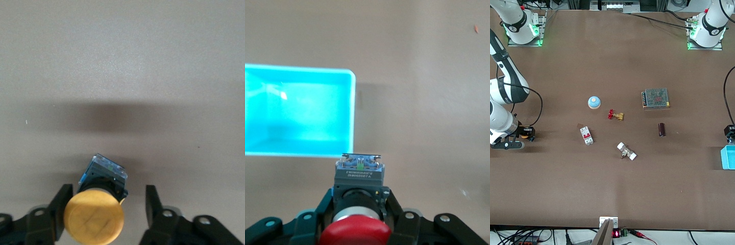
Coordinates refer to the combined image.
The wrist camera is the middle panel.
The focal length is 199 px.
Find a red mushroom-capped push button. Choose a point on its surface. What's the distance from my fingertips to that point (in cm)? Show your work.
Where the fingertips would meet: pixel (360, 199), depth: about 16.4 cm
Red mushroom-capped push button: pixel (356, 230), depth: about 9.2 cm
Ahead = object depth - fingertip depth = 9.2 - 16.4 = -7.2 cm
Right of the fingertips: about 0.3 cm
Down from the fingertips: about -1.2 cm
Distance = sqrt(ahead^2 + right^2 + down^2) = sqrt((-7.2)^2 + 0.3^2 + (-1.2)^2) = 7.3 cm
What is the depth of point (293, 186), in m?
0.315
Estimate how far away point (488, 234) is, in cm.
34.8
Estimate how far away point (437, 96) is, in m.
0.323
